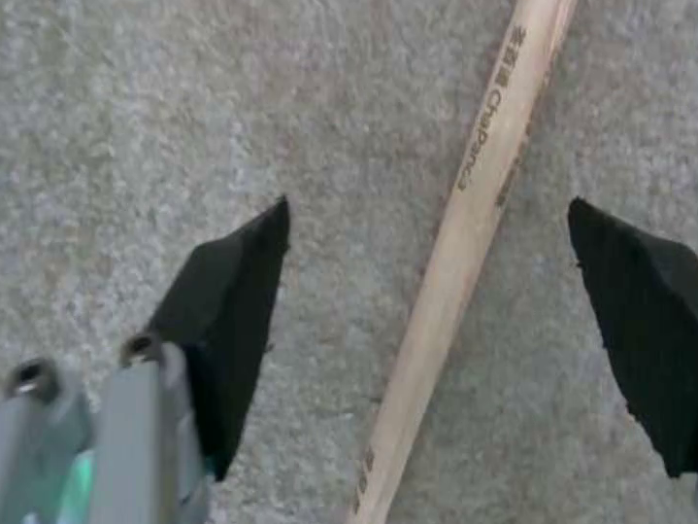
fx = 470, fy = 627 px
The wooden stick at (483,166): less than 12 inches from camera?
yes
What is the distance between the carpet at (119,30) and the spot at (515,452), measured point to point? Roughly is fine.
6 inches
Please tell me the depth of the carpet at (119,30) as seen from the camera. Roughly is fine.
6 inches
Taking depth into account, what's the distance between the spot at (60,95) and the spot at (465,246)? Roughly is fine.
5 inches
